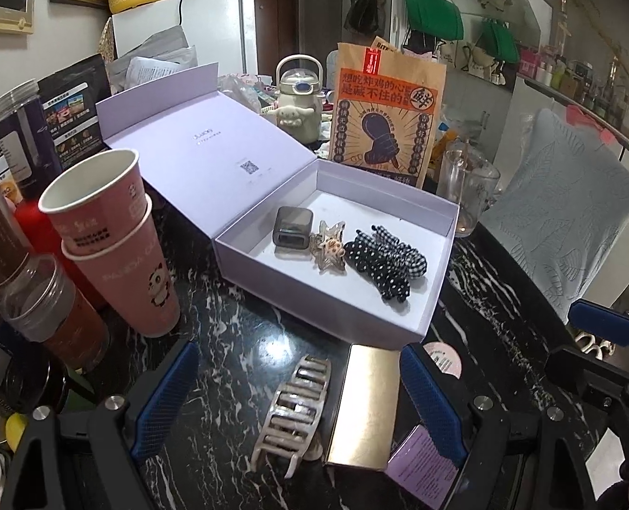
What's the extra depth of the spot at (x=340, y=109) beyond the black marble table at (x=223, y=322)?
1) 5.9 in 2) 1.9 in 3) 3.3 in
3
What's the distance to the spot at (x=371, y=119) from the camera position?
1) 3.5 in 2) 7.1 in 3) 14.5 in
3
Figure out the depth difference between the spot at (x=287, y=149) and the closer open lilac gift box at (x=321, y=308)
1) 5.5 in 2) 9.9 in
1
Tell me the depth offset from the spot at (x=239, y=357) to the spot at (x=372, y=93).
1) 3.6 in 2) 1.8 in
1
Find the real distance, not the image one, between the open lilac gift box at (x=321, y=308) and the black marble table at (x=223, y=322).
1) 4.1 in 2) 2.0 in
1
